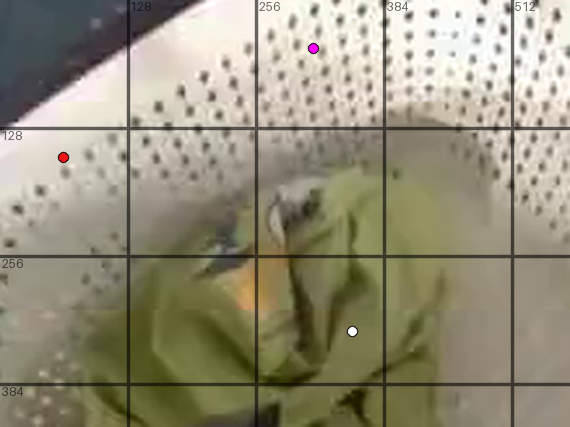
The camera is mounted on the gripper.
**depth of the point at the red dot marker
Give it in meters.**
0.404

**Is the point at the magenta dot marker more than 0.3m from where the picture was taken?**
yep

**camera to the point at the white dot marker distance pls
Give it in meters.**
0.451

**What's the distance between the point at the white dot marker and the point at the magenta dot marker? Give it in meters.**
0.146

